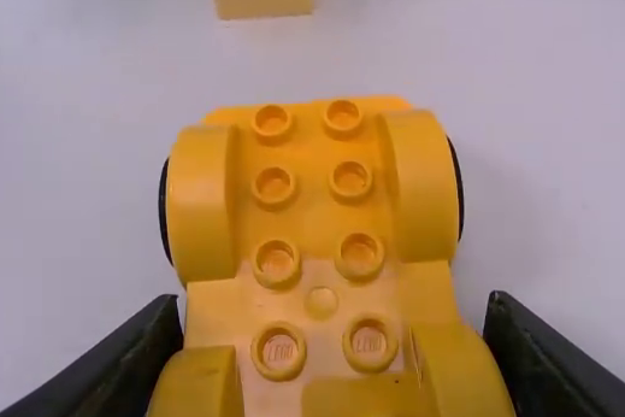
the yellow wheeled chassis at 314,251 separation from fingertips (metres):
0.018
